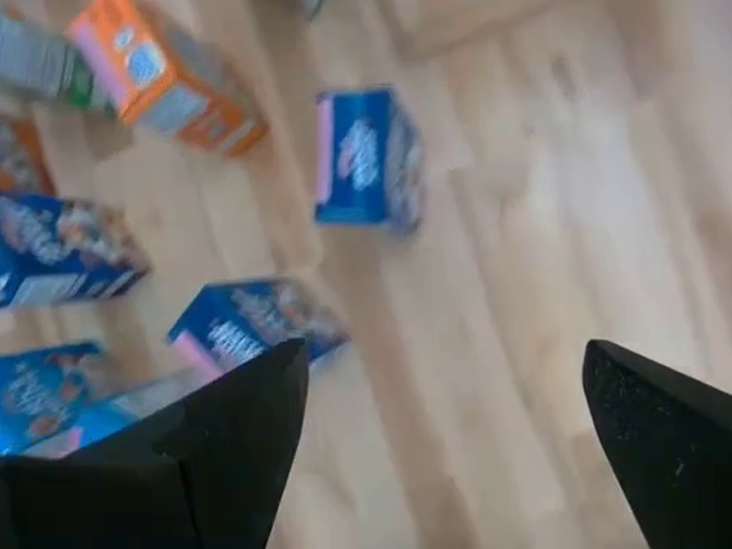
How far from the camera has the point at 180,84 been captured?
0.295m

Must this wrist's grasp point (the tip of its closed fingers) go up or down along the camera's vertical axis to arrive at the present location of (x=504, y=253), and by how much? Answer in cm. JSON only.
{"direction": "up", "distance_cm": 3.4}

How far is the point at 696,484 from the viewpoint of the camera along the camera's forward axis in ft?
0.221

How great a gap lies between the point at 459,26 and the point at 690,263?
0.238 m

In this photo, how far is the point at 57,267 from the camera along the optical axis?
0.348 metres

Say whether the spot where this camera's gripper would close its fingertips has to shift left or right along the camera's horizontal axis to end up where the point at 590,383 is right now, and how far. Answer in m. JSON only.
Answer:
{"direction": "right", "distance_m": 0.028}

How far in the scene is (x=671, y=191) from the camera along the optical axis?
1.069ft

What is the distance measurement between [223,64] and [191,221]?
0.416 ft

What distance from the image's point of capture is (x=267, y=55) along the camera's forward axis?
1.321ft

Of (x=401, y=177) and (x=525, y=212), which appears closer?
(x=401, y=177)

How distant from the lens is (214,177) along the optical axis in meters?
0.411

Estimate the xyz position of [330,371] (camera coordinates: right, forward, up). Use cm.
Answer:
(-2.7, 38.7, -7.6)

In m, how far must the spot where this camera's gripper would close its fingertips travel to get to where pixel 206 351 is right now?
0.194

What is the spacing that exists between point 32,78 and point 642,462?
1.426 ft

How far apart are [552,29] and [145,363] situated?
41.4cm

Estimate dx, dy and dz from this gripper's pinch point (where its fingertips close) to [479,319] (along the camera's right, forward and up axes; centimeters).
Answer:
(6.6, 25.2, -1.4)

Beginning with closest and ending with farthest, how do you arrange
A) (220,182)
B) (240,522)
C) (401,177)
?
(240,522)
(401,177)
(220,182)

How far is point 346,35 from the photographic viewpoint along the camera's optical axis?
1.266ft

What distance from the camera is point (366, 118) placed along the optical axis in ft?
0.837

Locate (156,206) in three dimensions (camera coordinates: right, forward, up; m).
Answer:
(-0.174, 0.424, 0.057)

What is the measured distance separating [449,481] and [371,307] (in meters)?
0.143

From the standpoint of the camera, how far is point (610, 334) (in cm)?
33.6

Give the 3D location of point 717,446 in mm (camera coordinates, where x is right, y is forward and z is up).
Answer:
(48, 63, -24)

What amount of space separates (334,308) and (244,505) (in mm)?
311

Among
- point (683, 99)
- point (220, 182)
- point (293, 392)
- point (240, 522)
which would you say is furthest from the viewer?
point (220, 182)

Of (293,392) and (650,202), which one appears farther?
(650,202)

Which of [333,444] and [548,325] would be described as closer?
[548,325]
